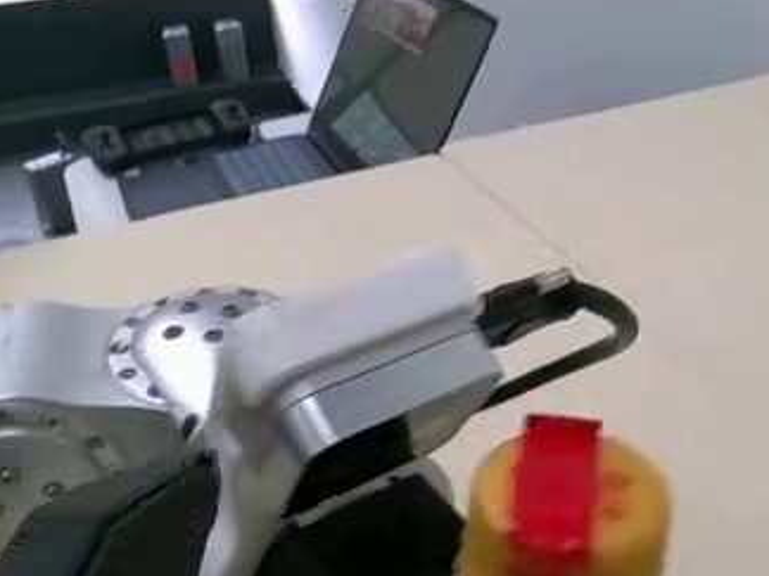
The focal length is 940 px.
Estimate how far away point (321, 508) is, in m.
0.187
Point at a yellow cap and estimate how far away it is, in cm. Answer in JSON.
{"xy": [563, 544], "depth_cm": 11.8}
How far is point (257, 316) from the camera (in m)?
0.145
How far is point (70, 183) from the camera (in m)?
1.096
